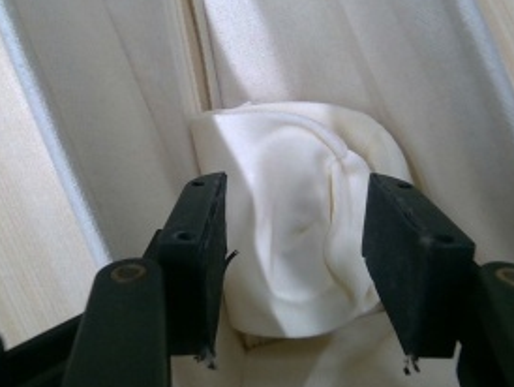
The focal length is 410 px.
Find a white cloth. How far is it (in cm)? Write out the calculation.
Position in the image: (297, 151)
Opposite edges: (291, 104), (335, 327)
Size in the image = √((335 - 291)² + (327 - 104)²) = 227 px
Actual size ≈ 8.1 cm
Depth = focal length × actual size / size in the image = 410 × 8.1 / 227 = 14.6 cm
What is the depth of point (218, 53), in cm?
18.7
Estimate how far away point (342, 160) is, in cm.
14.8
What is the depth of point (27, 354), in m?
0.061
